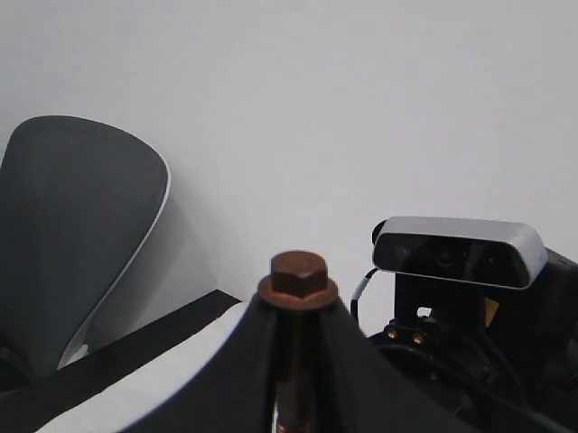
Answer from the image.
Q: How much farther from the viewer is the spot at pixel (398, 254) than the rusty bolt at (297, 275)? A rough figure will do.
A: 0.12 metres
Q: i need the depth for the spot at pixel (535, 346)
A rough figure will do.
A: 0.23 metres
Q: From where this photo was taken, how far away is the spot at pixel (27, 93)? A rough figure will do.
A: 0.99 metres
Q: what is distance of the spot at pixel (464, 312) to the camera
A rough figure will do.
A: 0.22 metres
Q: Please tell me the depth of the spot at pixel (174, 326) as seen from the camera. A rough figure will do.
A: 0.74 metres
Q: Estimate how far from the lens the spot at pixel (498, 154) is. A rough figure will do.
A: 0.63 metres
